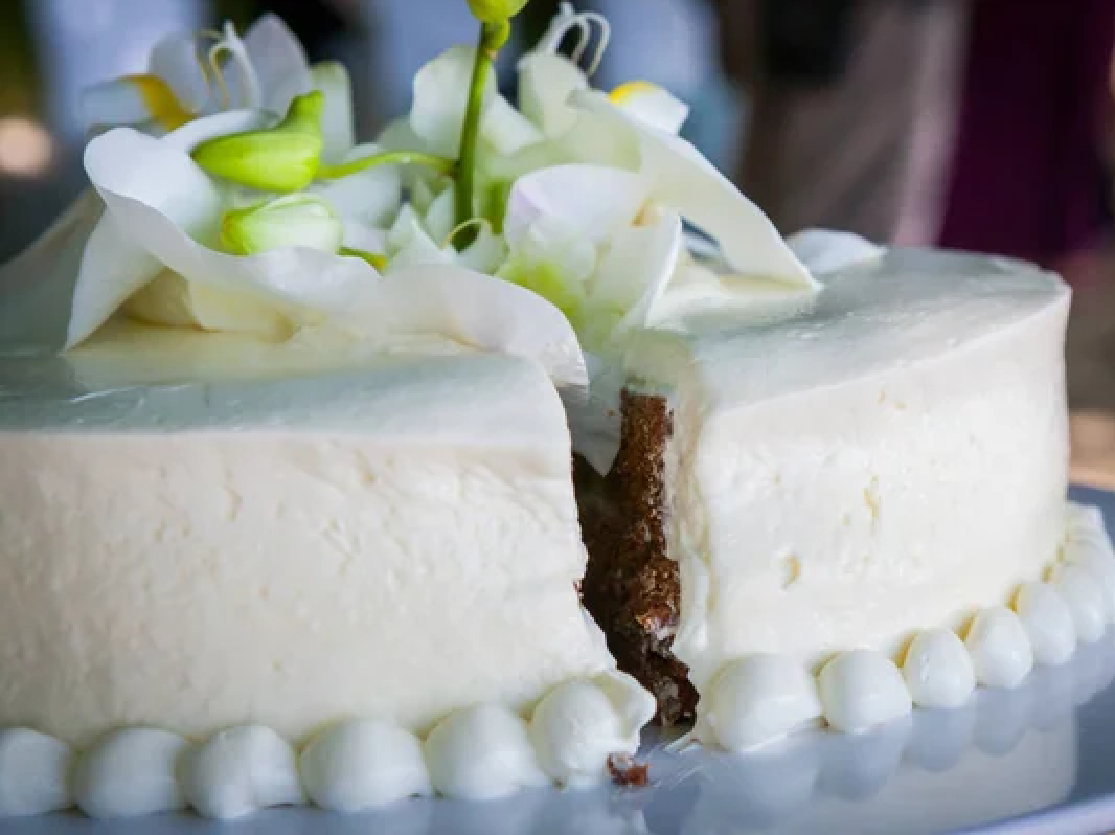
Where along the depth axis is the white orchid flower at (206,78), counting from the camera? 0.705m
